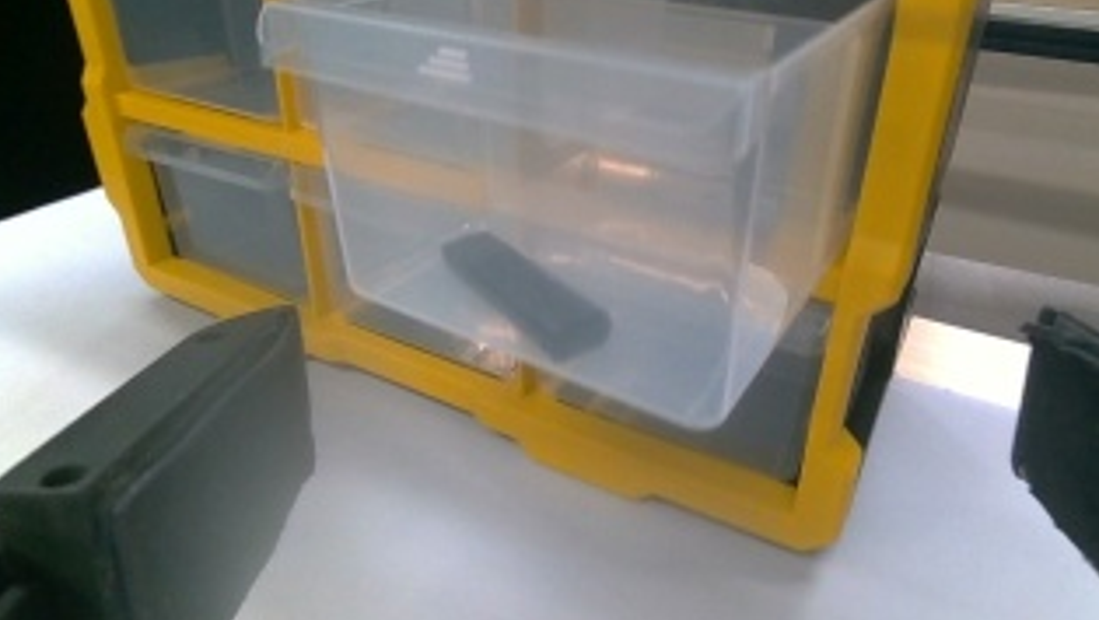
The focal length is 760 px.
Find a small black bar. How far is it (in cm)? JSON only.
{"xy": [526, 292], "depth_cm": 18.7}
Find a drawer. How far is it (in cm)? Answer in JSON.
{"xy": [554, 194], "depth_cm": 17.5}
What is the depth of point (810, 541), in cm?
26.9
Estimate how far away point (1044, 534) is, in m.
0.290
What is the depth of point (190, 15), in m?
0.340
